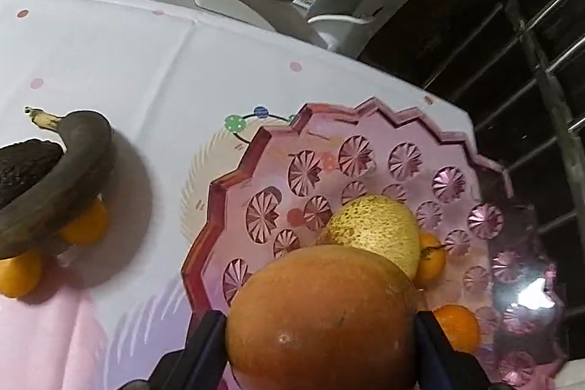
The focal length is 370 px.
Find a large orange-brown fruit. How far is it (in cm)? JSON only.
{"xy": [321, 326], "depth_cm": 9.0}
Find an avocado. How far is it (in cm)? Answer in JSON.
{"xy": [8, 171], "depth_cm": 15.2}
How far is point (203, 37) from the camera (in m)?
0.301
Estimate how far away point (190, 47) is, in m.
0.292
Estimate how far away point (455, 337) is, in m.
0.233
